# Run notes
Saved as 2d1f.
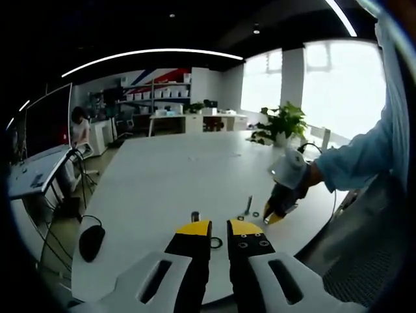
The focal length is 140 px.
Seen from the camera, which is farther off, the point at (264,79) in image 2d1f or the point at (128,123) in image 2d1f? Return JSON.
{"result": "point at (128,123) in image 2d1f"}

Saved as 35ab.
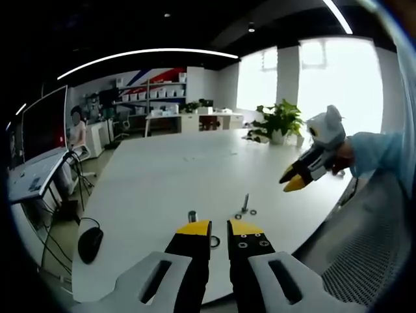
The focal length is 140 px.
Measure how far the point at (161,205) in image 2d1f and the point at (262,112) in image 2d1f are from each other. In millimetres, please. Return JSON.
{"result_mm": 964}

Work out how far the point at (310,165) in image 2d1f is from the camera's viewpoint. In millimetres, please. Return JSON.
{"result_mm": 246}

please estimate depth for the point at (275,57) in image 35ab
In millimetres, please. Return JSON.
{"result_mm": 2466}

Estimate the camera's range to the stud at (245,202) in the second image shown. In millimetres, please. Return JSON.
{"result_mm": 355}

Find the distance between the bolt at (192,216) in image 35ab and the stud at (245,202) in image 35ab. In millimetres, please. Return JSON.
{"result_mm": 155}

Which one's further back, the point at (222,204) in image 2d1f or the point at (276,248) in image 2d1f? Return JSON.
{"result": "point at (222,204) in image 2d1f"}

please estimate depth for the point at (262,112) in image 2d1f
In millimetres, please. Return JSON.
{"result_mm": 1001}

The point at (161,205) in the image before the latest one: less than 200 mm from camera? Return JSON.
{"result": false}

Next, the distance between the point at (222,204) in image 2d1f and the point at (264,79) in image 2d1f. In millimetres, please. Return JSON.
{"result_mm": 3768}

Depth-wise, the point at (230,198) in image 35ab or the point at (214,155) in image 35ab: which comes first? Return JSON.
{"result": "point at (230,198) in image 35ab"}

